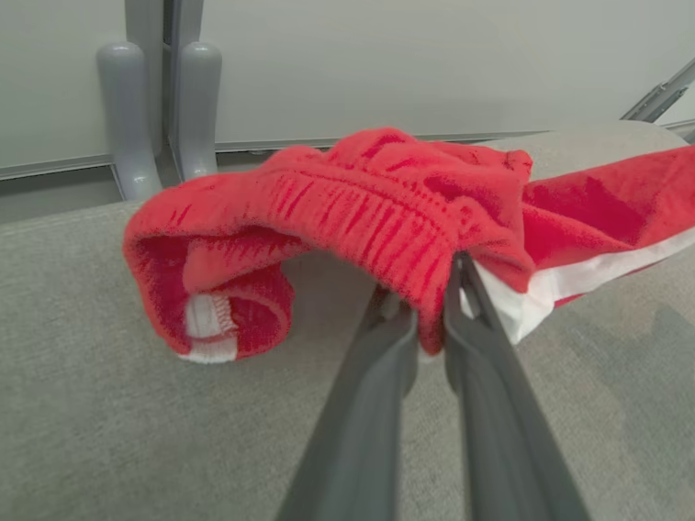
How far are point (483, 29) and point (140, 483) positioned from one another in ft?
1.871

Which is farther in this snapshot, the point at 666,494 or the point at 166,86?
the point at 166,86

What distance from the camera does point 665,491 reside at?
245mm

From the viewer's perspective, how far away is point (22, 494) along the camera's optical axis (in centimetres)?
18.7

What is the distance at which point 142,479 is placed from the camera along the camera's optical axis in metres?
0.197

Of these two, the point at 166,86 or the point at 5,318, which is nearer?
the point at 5,318

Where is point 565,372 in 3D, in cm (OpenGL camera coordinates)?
(13.6, -7.2, -26.7)

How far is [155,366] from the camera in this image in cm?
22.0

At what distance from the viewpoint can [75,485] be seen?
0.192 meters

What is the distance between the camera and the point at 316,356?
23.8cm

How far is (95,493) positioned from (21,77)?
0.398 m

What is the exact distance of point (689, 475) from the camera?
254 mm

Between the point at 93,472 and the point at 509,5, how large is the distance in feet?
1.912

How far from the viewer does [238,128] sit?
0.593 metres

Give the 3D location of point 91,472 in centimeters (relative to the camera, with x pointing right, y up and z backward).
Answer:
(-9.6, -8.1, -19.5)

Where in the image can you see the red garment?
(370,206)

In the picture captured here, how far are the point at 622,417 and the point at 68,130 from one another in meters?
0.546

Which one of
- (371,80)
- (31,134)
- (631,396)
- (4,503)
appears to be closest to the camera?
(4,503)
